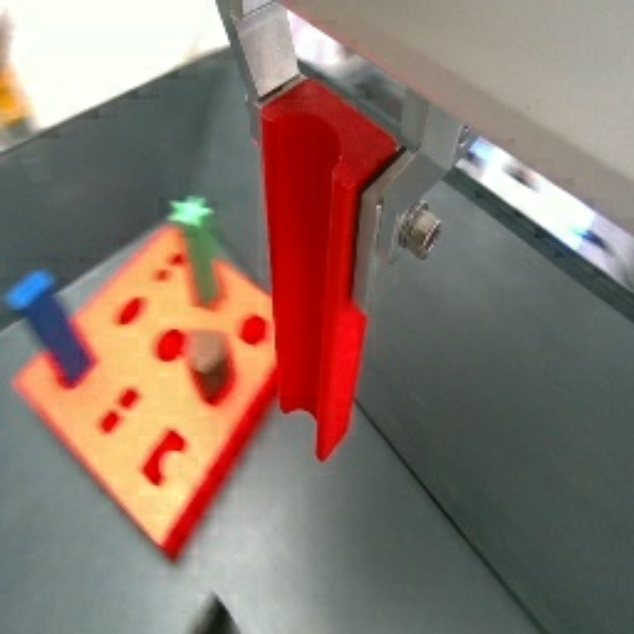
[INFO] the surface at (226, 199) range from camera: 58 centimetres
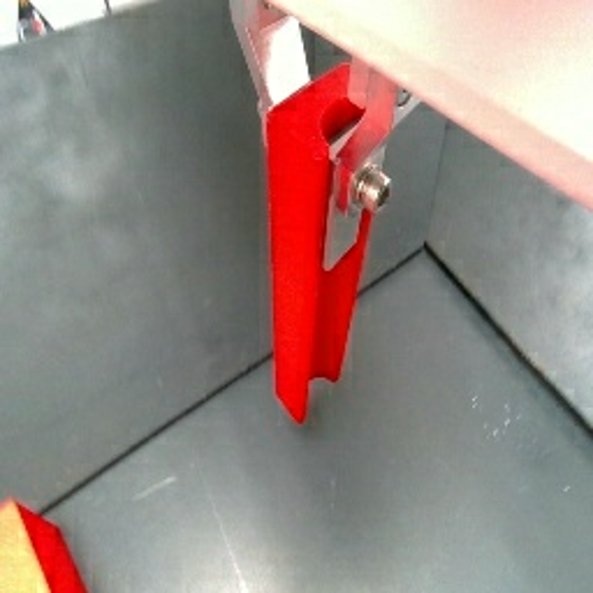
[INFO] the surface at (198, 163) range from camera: 26 centimetres
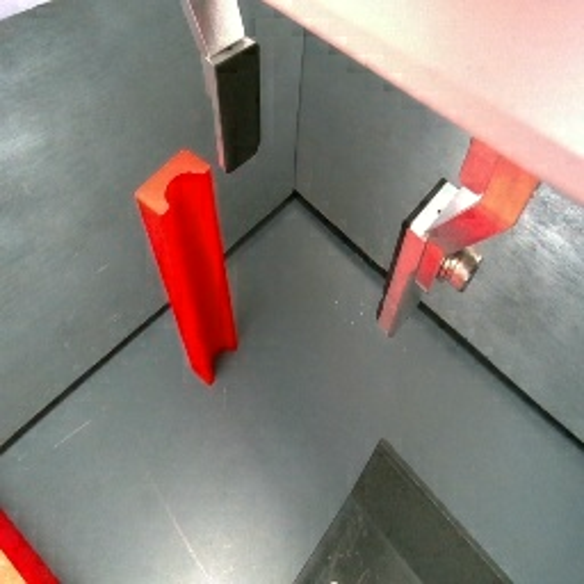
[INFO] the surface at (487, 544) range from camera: 25 centimetres
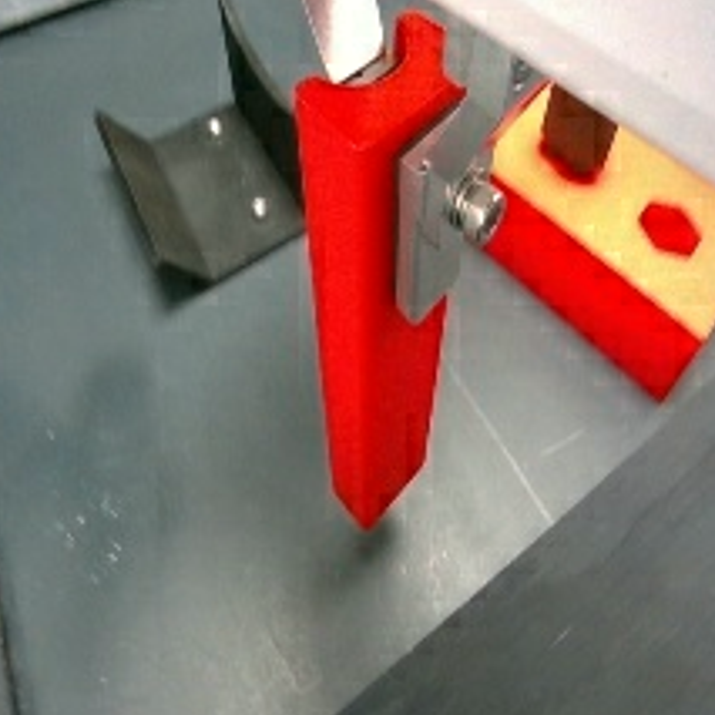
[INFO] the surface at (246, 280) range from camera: 34 centimetres
